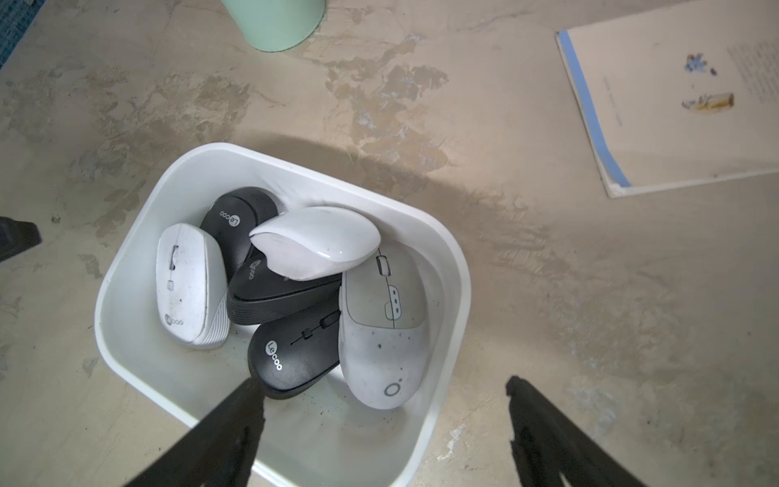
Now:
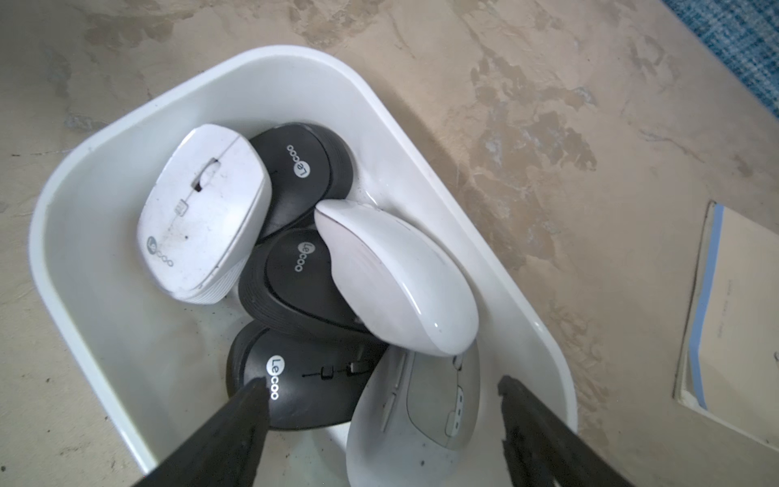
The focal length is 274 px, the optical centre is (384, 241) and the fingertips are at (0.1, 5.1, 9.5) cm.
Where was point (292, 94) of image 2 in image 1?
[205, 181]
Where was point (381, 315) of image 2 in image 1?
[298, 267]
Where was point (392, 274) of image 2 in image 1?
[292, 239]
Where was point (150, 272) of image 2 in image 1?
[175, 337]
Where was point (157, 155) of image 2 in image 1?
[149, 265]
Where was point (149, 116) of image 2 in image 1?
[129, 245]
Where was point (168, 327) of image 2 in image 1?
[208, 370]
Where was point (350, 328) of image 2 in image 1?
[300, 290]
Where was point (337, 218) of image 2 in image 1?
[258, 231]
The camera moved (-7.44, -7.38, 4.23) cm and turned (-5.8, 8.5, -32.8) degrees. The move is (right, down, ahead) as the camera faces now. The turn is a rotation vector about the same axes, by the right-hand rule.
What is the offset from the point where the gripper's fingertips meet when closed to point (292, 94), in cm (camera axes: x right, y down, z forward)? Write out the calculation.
In image 1: (205, 181)
Lens distortion: small
Without the rotation = (205, 181) rotated by (5.8, -8.5, 32.8) degrees = (214, 29)
Parallax in x = 214 − 292 = -78 px
Pixels from centre = 214 − 384 = -170 px
Depth = (focal length × move right − pixels from centre × move ahead) ÷ parallax = (274 × (-7.44) − (-170) × 4.23) ÷ (-78) = (-2038.56 − (-719.1)) ÷ (-78) = -1319.46 ÷ (-78) = 16.9 cm
Right of the camera ≈ -5.7 cm
Down from the camera ≈ -8.5 cm
From the fingertips = (right, down, depth) − fingertips = (-5.7, -8.5, 16.9) − (0.1, 5.1, 9.5) = (-5.8, -13.6, 7.4) cm
If I closed now, would that point be between the fingertips? no
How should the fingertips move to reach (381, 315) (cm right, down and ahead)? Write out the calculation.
In image 1: (298, 267)
Lens distortion: small
Without the rotation = (298, 267) rotated by (5.8, -8.5, 32.8) degrees = (260, 176)
Parallax in y = 176 − 315 = -139 px
Pixels from centre = 176 − 241 = -65 px
Depth = (focal length × move down − pixels from centre × move ahead) ÷ parallax = (274 × (-7.38) − (-65) × 4.23) ÷ (-139) = (-2022.12 − (-274.95)) ÷ (-139) = -1747.17 ÷ (-139) = 12.6 cm
Right of the camera ≈ -0.1 cm
Down from the camera ≈ 3.2 cm
From the fingertips = (right, down, depth) − fingertips = (-0.1, 3.2, 12.6) − (0.1, 5.1, 9.5) = (-0.2, -1.9, 3.1) cm
If I closed now, would that point be between the fingertips? no
